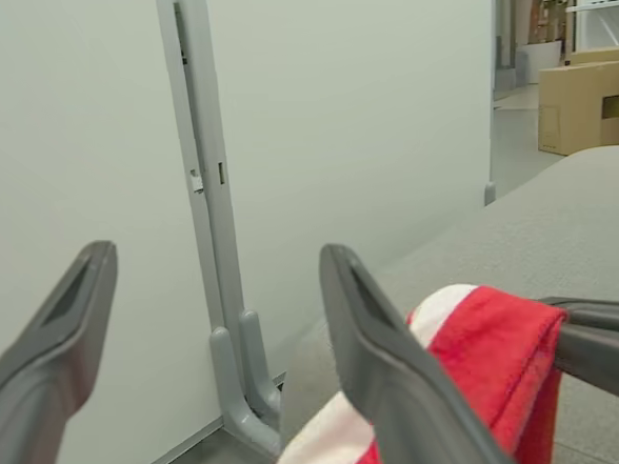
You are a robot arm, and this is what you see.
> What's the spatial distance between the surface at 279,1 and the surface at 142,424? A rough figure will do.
71 centimeters
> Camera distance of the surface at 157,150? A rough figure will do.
72 centimeters
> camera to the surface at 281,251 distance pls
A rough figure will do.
95 centimeters
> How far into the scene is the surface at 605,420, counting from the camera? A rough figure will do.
43 centimeters
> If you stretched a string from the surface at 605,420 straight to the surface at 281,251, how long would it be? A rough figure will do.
59 centimeters
